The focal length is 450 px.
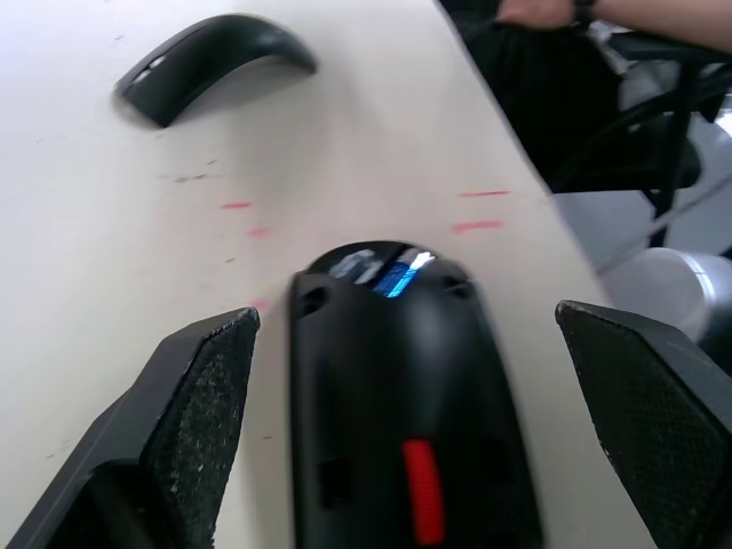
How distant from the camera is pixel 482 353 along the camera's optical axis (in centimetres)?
12.7

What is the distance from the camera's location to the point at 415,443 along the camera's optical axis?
10.3 cm

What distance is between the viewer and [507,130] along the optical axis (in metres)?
0.235

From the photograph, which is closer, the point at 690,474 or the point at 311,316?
the point at 690,474

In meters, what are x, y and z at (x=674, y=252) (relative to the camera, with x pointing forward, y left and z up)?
(0.312, -0.217, 0.016)

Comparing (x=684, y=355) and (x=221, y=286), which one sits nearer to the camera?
(x=684, y=355)

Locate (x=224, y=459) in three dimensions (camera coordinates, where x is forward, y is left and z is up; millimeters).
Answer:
(77, 25, -32)

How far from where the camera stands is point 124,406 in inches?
2.40

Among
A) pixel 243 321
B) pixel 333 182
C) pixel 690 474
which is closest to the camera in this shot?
pixel 690 474

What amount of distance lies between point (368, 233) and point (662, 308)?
24.3cm

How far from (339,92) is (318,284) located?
0.522 ft

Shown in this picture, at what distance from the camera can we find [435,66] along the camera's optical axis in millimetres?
279

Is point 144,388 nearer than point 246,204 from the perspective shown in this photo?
Yes

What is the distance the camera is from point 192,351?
2.78 inches

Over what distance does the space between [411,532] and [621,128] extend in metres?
0.875

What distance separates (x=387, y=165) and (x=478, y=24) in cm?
75.7

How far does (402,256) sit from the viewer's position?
0.150m

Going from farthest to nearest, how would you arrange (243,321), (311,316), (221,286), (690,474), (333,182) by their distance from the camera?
(333,182) → (221,286) → (311,316) → (243,321) → (690,474)

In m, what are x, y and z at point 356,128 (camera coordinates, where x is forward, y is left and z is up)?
(0.236, 0.005, 0.077)

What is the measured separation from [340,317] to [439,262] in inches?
1.59

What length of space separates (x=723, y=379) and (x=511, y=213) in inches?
5.50

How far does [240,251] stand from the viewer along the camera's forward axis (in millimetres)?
179

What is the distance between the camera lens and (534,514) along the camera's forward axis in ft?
0.333
